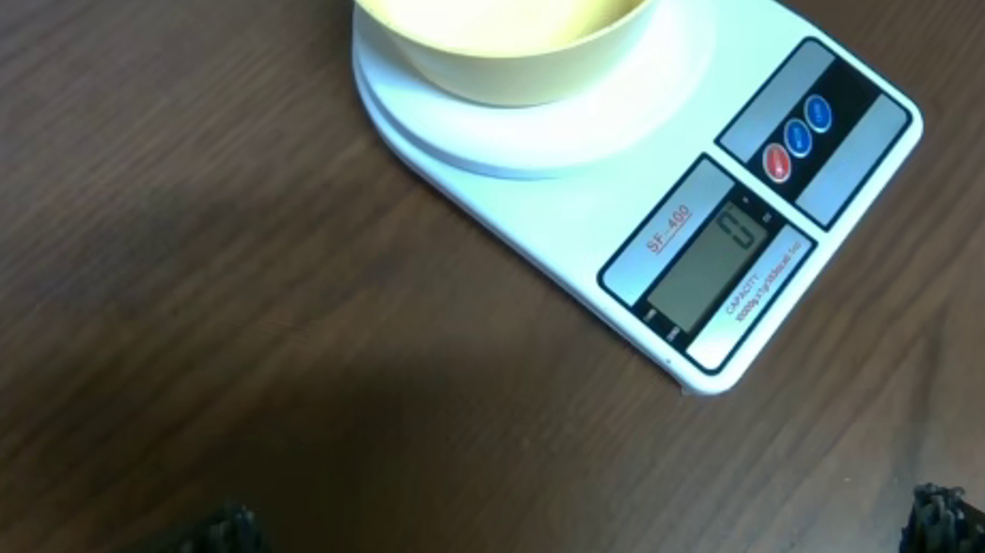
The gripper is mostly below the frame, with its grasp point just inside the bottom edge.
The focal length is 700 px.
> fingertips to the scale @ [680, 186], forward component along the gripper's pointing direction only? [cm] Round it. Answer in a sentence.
The forward distance from the fingertips along the gripper's axis to the scale @ [680, 186] is 18 cm.
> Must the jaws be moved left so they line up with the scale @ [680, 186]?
no
